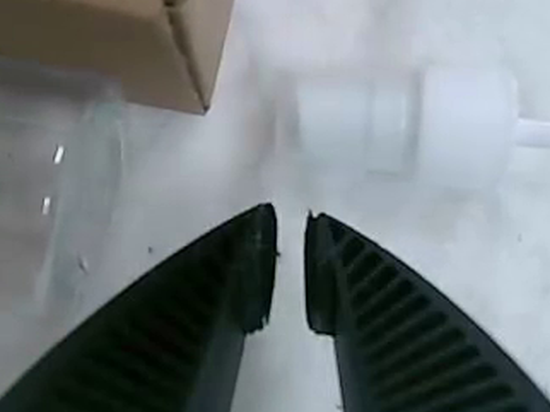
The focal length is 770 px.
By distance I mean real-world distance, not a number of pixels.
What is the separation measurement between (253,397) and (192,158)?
1.90 inches

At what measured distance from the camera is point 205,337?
108 millimetres

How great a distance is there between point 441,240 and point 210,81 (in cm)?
5.6

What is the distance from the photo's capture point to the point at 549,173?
0.155m

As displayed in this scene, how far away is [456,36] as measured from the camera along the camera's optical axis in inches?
6.32

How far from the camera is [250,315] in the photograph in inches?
5.15

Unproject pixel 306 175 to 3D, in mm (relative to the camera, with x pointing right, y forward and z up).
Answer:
(6, 156, 6)

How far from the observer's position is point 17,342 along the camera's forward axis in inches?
5.96

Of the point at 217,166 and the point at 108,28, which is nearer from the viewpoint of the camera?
the point at 108,28

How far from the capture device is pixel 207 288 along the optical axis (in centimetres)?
12.0

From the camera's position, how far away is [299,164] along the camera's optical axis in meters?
0.157

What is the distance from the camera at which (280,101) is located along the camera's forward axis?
159 mm

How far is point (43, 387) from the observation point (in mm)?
97

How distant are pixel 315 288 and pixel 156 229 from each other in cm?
4.0

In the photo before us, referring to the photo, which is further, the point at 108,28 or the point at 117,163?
the point at 117,163

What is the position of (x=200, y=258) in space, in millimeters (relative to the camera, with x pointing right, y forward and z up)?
(-12, 127, -9)

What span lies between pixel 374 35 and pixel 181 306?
0.077 metres

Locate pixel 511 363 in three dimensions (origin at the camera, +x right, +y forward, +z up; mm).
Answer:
(30, 98, -20)

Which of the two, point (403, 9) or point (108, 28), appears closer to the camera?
point (108, 28)

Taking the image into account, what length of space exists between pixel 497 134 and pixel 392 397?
0.070m

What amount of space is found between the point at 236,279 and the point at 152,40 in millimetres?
40
